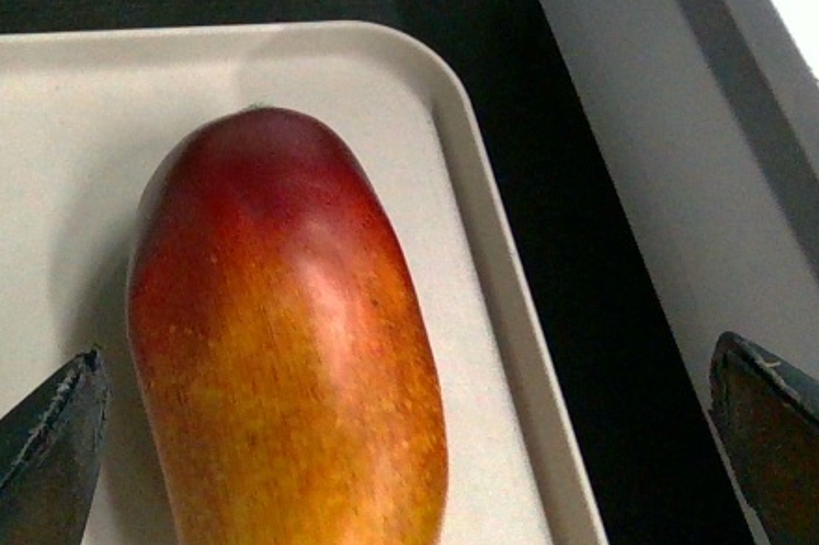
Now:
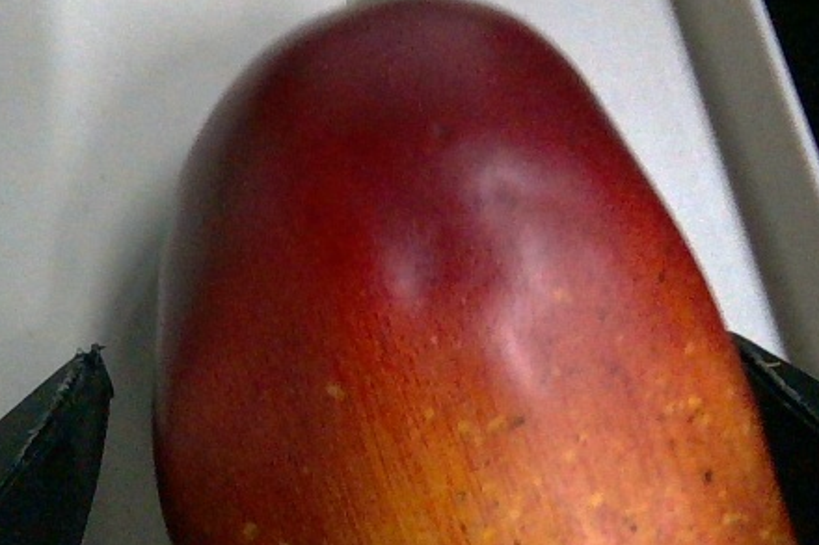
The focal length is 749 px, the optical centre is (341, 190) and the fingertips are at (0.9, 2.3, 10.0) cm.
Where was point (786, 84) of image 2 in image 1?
[489, 172]
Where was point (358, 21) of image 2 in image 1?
[240, 118]
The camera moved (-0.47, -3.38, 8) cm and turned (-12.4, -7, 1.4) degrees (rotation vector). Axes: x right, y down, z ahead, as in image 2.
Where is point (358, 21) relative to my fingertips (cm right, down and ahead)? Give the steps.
Same point in image 1: (240, 118)
Lens distortion: small
Corrected for the turn = (240, 118) rotated by (12.4, 7, -1.4) degrees = (326, -49)
Shift in y = -49 - 21 = -70 px
Pixels from centre = -49 - 190 = -239 px
Depth = (focal length × move down - pixels from centre × move ahead) / shift = (749 × (-3.38) - (-239) × 8) / (-70) = (-2531.62 - (-1912)) / (-70) = -619.62 / (-70) = 8.9 cm
Right of the camera = (x - centre x) × depth / focal length = (358 - 341) × 8.9 / 749 = 0.2 cm
Down from the camera = (y - centre y) × depth / focal length = (21 - 190) × 8.9 / 749 = -2.0 cm
From the fingertips = (right, down, depth) - fingertips = (0.2, -2.0, 8.9) - (0.9, 2.3, 10.0) = (-0.7, -4.3, -1.1) cm
Between the fingers? no
